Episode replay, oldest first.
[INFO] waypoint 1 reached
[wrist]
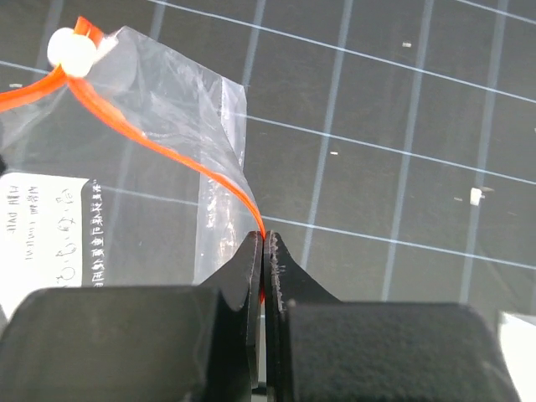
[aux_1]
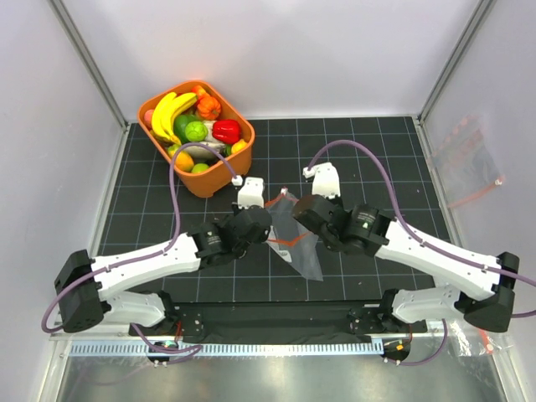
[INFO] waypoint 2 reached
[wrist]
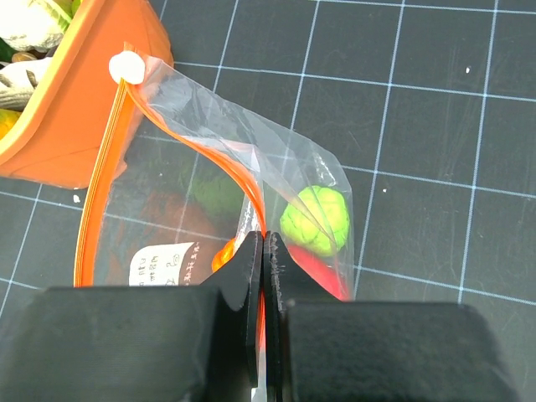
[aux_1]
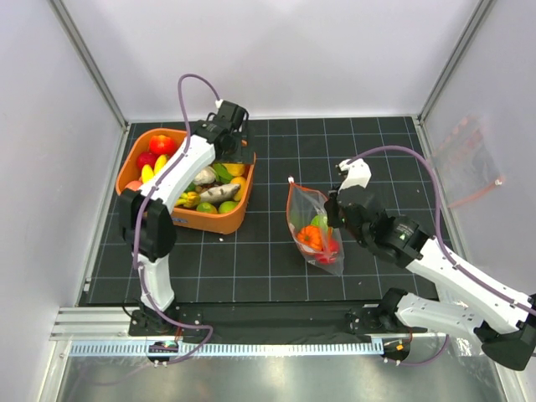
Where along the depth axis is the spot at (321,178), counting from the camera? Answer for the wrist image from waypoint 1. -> The spot at (321,178) is at a depth of 38.2 centimeters.
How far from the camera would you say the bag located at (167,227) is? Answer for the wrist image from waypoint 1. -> The estimated depth of the bag located at (167,227) from the camera is 35.5 centimeters.
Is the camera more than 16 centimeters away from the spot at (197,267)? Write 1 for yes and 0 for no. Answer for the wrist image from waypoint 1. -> 1
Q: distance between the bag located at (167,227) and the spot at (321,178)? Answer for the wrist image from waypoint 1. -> The Euclidean distance from the bag located at (167,227) to the spot at (321,178) measures 18.1 centimeters.
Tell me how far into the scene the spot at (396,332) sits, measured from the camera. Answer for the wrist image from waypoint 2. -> Seen from the camera, the spot at (396,332) lies at a depth of 3.2 centimeters.
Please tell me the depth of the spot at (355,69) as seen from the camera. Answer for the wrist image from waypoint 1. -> The camera depth at the spot at (355,69) is 39.6 centimeters.
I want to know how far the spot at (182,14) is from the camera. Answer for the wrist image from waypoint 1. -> The depth of the spot at (182,14) is 36.8 centimeters.
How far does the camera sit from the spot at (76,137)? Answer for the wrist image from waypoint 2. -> The camera sees the spot at (76,137) at a depth of 30.1 centimeters.
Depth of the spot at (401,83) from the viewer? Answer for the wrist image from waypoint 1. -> The depth of the spot at (401,83) is 40.4 centimeters.
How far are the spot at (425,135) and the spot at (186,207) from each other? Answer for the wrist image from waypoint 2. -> The distance of the spot at (425,135) from the spot at (186,207) is about 29.1 centimeters.
